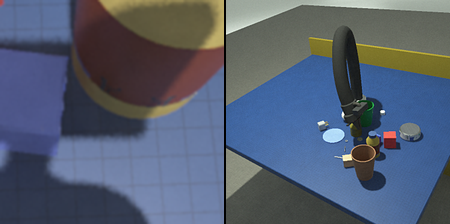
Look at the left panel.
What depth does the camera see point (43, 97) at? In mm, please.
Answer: 131 mm
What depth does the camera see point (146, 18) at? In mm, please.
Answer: 101 mm
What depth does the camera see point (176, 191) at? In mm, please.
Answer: 163 mm
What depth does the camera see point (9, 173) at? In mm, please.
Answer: 158 mm
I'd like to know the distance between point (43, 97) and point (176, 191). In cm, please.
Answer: 6.1 cm
